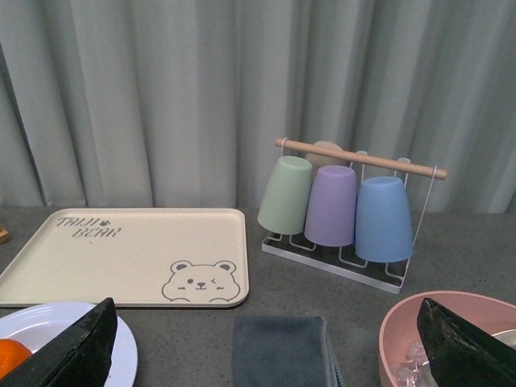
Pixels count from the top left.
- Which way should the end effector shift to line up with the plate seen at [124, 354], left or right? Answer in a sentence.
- The lateral correction needed for the plate seen at [124, 354] is to the left.
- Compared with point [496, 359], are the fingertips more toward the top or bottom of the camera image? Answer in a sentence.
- The fingertips are closer to the top edge than point [496, 359].
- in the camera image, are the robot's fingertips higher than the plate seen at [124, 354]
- Yes.
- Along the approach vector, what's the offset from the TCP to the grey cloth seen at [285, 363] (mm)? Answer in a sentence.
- Projected onto the approach axis, the distance from the fingertips to the grey cloth seen at [285, 363] comes to 215 mm.
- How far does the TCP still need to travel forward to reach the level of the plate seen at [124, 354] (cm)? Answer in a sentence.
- Looking down the gripper's axis, the fingertips are behind the plate seen at [124, 354] by 20.7 cm.
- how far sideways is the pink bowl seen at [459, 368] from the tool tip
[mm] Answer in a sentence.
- The side offset from the fingertips to the pink bowl seen at [459, 368] works out to 45 mm right.
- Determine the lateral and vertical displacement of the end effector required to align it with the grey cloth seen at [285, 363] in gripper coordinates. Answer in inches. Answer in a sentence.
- To center the grey cloth seen at [285, 363] on the tool axis, the gripper moves 2.2 in right and 11.3 in down.
